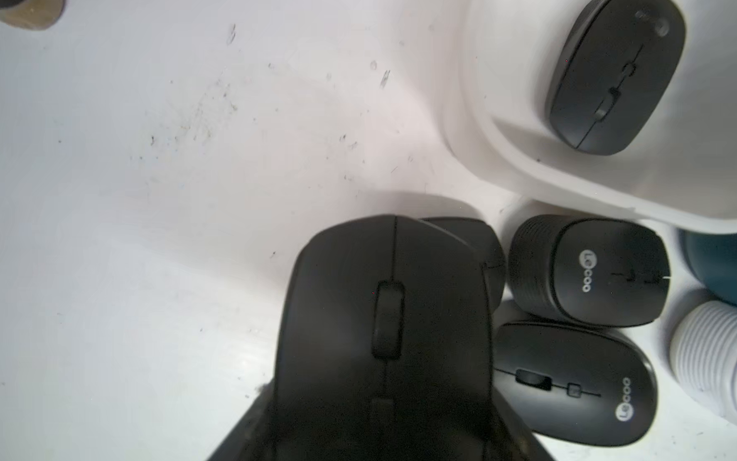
The distance between the lens and pixel (250, 27) is 0.177 m.
Seen from the camera, of pixel (299, 393) and pixel (277, 113) the further one is pixel (277, 113).
The image puts pixel (639, 24) at a depth of 0.148 m.
From the look of it, pixel (168, 417) is 0.168 m from the camera.
Pixel (271, 171) appears at a camera distance of 0.174 m.
The estimated depth of pixel (129, 326) from the camera is 0.169 m.
